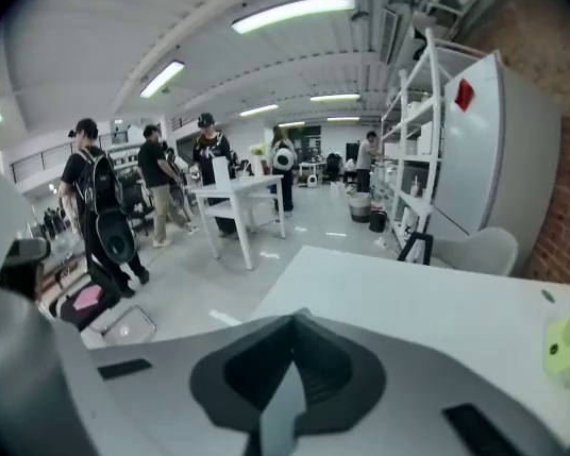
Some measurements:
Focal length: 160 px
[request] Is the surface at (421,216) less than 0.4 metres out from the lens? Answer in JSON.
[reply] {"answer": false}
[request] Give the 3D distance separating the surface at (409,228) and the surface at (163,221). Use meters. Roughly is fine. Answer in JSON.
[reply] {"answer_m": 3.3}
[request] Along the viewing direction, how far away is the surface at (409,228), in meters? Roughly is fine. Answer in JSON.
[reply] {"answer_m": 1.5}
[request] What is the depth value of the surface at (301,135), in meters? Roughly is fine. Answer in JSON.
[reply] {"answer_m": 6.0}
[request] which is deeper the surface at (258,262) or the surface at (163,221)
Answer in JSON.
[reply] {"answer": "surface at (163,221)"}
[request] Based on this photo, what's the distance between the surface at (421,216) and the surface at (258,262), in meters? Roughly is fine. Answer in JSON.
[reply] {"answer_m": 1.5}
